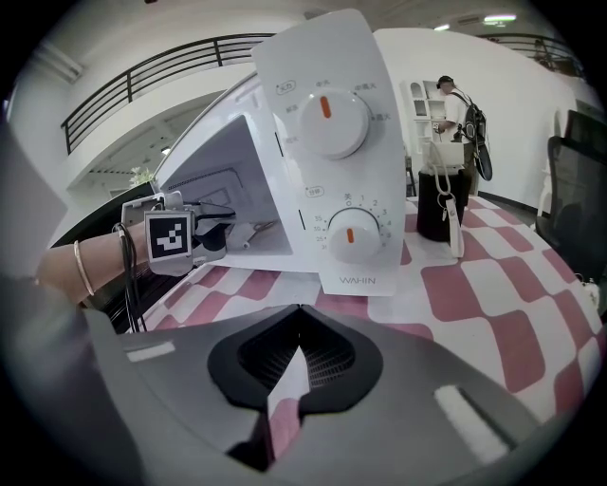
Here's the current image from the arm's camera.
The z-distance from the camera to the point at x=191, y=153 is 14.8 cm.
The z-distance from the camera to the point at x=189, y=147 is 14.3 cm.
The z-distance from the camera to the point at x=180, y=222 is 13.6 cm.
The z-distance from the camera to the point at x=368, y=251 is 9.6 cm.
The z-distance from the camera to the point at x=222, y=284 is 26.1 cm.
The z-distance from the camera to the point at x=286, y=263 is 20.9 cm.
